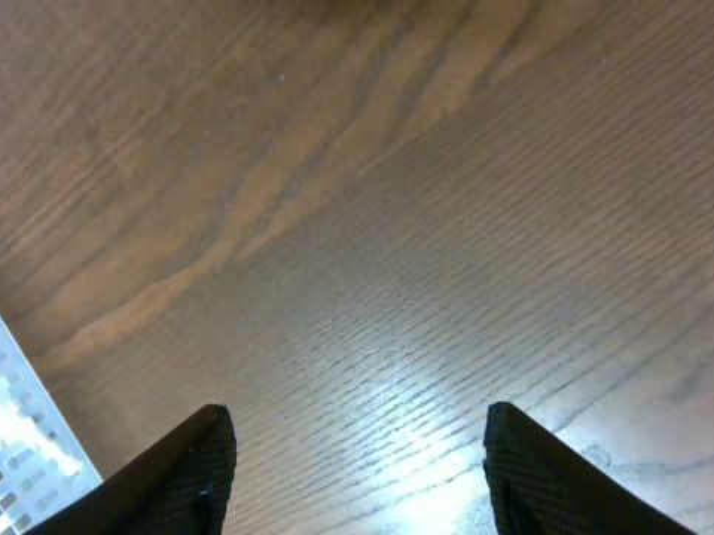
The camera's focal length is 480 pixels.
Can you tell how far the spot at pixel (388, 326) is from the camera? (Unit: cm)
The camera is 25.2 cm from the spot at pixel (388, 326).
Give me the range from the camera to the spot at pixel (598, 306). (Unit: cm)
Depth: 23.5 cm.
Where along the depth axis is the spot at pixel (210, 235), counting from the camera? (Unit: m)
The spot at pixel (210, 235) sits about 0.256 m away.
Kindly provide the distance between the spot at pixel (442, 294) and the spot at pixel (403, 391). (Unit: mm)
57 mm or so.
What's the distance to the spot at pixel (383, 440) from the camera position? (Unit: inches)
Estimated at 10.5 in.
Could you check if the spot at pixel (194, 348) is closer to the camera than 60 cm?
yep
